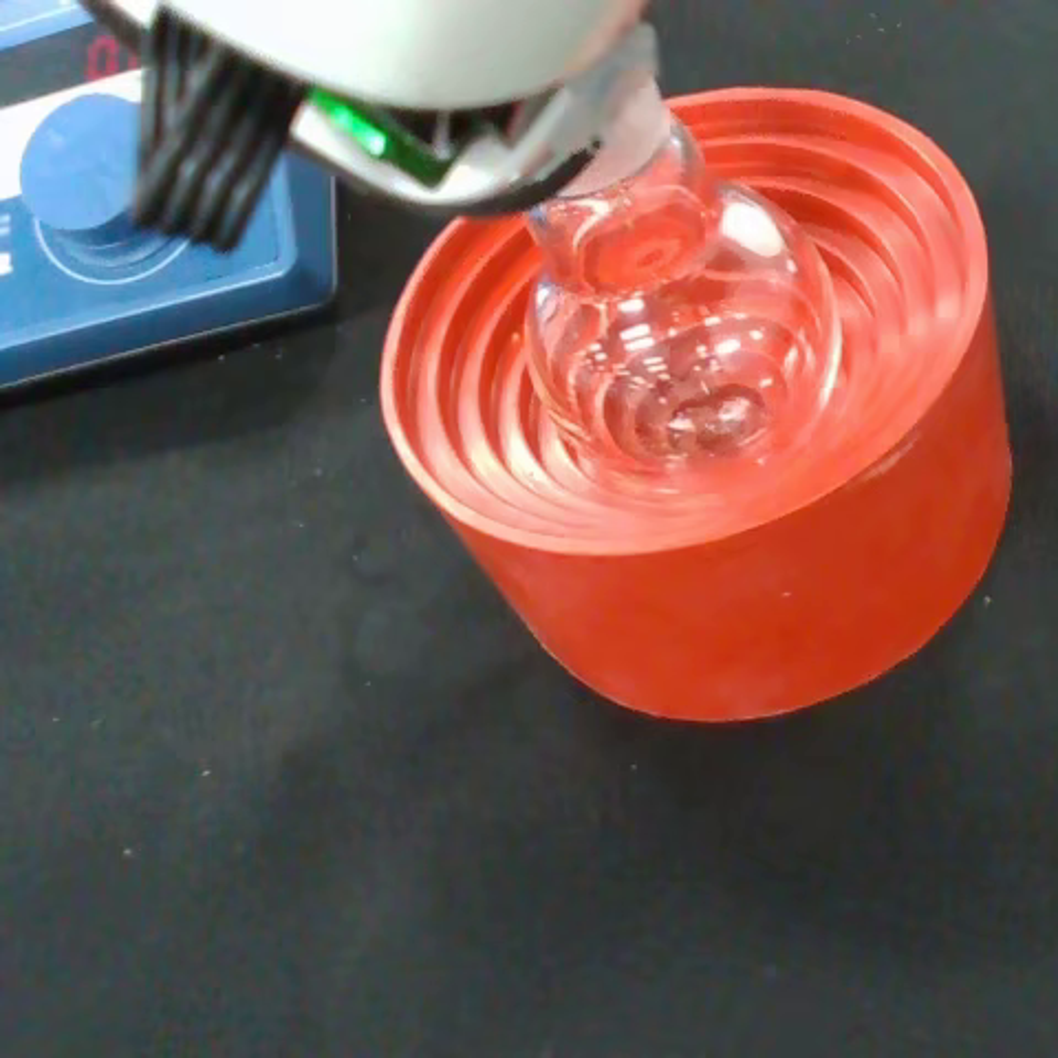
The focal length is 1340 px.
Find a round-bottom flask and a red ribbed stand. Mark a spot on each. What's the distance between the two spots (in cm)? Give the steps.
Round-bottom flask: at (684, 314), depth: about 20.1 cm
Red ribbed stand: at (761, 605), depth: about 19.0 cm
Gap across the image: about 4.4 cm
Depth gap = 20.1 - 19.0 = 1.1 cm
Straight-line distance = sqrt(gap across the image^2 + depth gap^2) = sqrt(4.4^2 + 1.1^2) = 4.5 cm
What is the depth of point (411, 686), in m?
0.236
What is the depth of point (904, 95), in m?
0.294
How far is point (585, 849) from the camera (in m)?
0.210
